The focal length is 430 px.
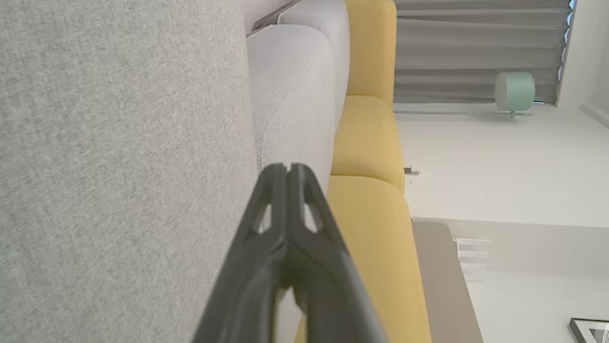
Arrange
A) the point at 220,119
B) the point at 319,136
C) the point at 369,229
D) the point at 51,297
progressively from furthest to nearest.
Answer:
the point at 369,229
the point at 319,136
the point at 220,119
the point at 51,297

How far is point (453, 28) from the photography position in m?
3.50

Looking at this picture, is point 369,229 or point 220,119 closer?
point 220,119

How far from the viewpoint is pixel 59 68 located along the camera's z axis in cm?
15.3

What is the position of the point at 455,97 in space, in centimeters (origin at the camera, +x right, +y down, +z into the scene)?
(130.3, -64.7, 372.9)

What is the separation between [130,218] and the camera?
8.00 inches

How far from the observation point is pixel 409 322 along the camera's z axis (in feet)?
3.58

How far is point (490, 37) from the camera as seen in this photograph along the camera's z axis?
3.49m

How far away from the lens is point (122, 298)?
0.661 feet

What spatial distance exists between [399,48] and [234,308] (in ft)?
12.45

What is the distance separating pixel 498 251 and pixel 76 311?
86.69 inches

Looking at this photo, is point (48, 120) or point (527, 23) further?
point (527, 23)

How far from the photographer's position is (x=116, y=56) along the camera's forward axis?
187 mm

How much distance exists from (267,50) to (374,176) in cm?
92.1

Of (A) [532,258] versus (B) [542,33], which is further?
(B) [542,33]

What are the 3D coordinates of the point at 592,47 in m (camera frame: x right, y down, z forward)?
(2.308, -0.998, 3.426)

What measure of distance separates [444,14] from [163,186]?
12.088 feet

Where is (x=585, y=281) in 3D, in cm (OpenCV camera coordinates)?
(131.9, 51.7, 207.9)

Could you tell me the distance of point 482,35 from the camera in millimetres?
3495

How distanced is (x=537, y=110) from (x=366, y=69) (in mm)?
1697

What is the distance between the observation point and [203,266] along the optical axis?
0.956ft

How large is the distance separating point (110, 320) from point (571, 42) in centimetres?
408.7

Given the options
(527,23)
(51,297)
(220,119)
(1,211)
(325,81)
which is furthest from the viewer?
(527,23)
